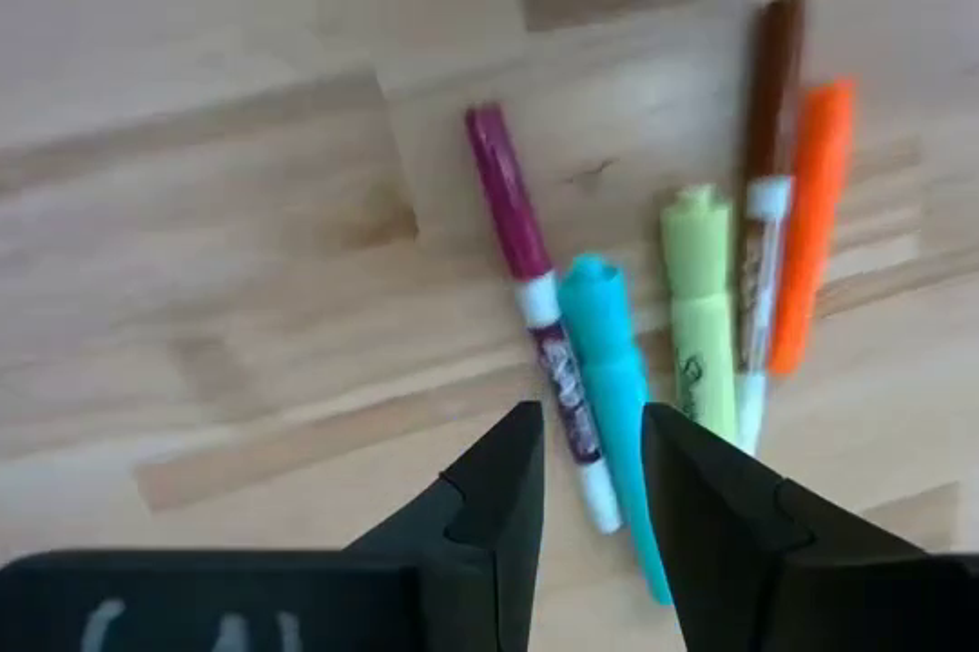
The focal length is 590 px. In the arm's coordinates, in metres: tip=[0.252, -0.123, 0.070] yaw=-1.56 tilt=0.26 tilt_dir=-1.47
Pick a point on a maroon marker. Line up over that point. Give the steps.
Maroon marker: pixel (535, 335)
Where the gripper would land: (523, 321)
Offset right in the image ≈ 0.003 m
Offset up in the image ≈ -0.005 m
Image right, in the arm's axes = (cos(yaw), sin(yaw)) = (cos(-1.56), sin(-1.56)) = (0.011, -1.000)
Image up, in the arm's axes = (-sin(yaw), cos(yaw)) = (1.000, 0.011)
Move = offset right × image right + offset up × image up = 0.003 × (0.011, -1.000) + (-0.005) × (1.000, 0.011) = (-0.005, -0.003) m
Target = tip + move = (0.252, -0.123) + (-0.005, -0.003) = (0.247, -0.126) m
Distance to move = √((-0.005)² + (-0.003)²) = 0.006 m
Lined up already (within 0.02 m)? 0.006 < 0.02, so yes
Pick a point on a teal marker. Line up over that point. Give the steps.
Teal marker: pixel (611, 399)
Where the gripper would land: (523, 321)
Offset right in the image ≈ 0.026 m
Offset up in the image ≈ -0.024 m
Image right, in the arm's axes = (cos(yaw), sin(yaw)) = (cos(-1.56), sin(-1.56)) = (0.011, -1.000)
Image up, in the arm's axes = (-sin(yaw), cos(yaw)) = (1.000, 0.011)
Move = offset right × image right + offset up × image up = 0.026 × (0.011, -1.000) + (-0.024) × (1.000, 0.011) = (-0.024, -0.026) m
Target = tip + move = (0.252, -0.123) + (-0.024, -0.026) = (0.228, -0.149) m
Distance to move = √((-0.024)² + (-0.026)²) = 0.035 m
Lined up already (within 0.02 m)? 0.035 ≥ 0.02, so no
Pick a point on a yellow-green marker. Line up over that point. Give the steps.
Yellow-green marker: pixel (700, 310)
Where the gripper would land: (523, 321)
Offset right in the image ≈ 0.051 m
Offset up in the image ≈ 0.003 m
Image right, in the arm's axes = (cos(yaw), sin(yaw)) = (cos(-1.56), sin(-1.56)) = (0.011, -1.000)
Image up, in the arm's axes = (-sin(yaw), cos(yaw)) = (1.000, 0.011)
Move = offset right × image right + offset up × image up = 0.051 × (0.011, -1.000) + 0.003 × (1.000, 0.011) = (0.004, -0.051) m
Target = tip + move = (0.252, -0.123) + (0.004, -0.051) = (0.256, -0.174) m
Distance to move = √(0.004² + (-0.051)²) = 0.051 m
Lined up already (within 0.02 m)? 0.051 ≥ 0.02, so no
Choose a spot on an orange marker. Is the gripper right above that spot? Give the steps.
Orange marker: pixel (811, 214)
Where the gripper would land: (523, 321)
Offset right in the image ≈ 0.087 m
Offset up in the image ≈ 0.030 m
Image right, in the arm's axes = (cos(yaw), sin(yaw)) = (cos(-1.56), sin(-1.56)) = (0.011, -1.000)
Image up, in the arm's axes = (-sin(yaw), cos(yaw)) = (1.000, 0.011)
Move = offset right × image right + offset up × image up = 0.087 × (0.011, -1.000) + 0.030 × (1.000, 0.011) = (0.031, -0.087) m
Target = tip + move = (0.252, -0.123) + (0.031, -0.087) = (0.283, -0.210) m
Distance to move = √(0.031² + (-0.087)²) = 0.092 m
Lined up (within 0.02 m)? 0.092 ≥ 0.02, so no
